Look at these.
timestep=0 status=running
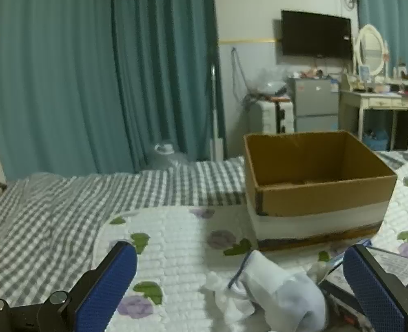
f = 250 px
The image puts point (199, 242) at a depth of 15.2 inches.
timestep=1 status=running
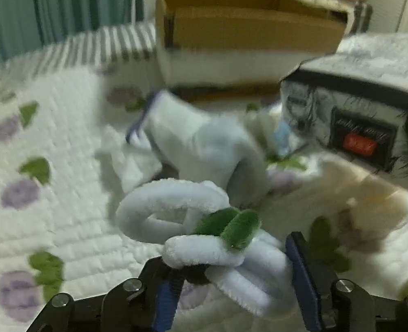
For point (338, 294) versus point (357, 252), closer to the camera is point (338, 294).
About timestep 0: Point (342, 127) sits 81.9 inches from the camera.
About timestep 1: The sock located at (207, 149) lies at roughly 6.8 inches from the camera.
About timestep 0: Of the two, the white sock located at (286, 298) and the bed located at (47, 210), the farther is the bed.
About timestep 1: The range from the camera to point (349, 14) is 68.6 inches.
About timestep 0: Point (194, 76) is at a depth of 86.3 inches.
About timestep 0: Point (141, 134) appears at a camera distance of 92.5 inches.
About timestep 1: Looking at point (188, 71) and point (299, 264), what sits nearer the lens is point (299, 264).
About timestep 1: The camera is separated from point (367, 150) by 3.6 inches.
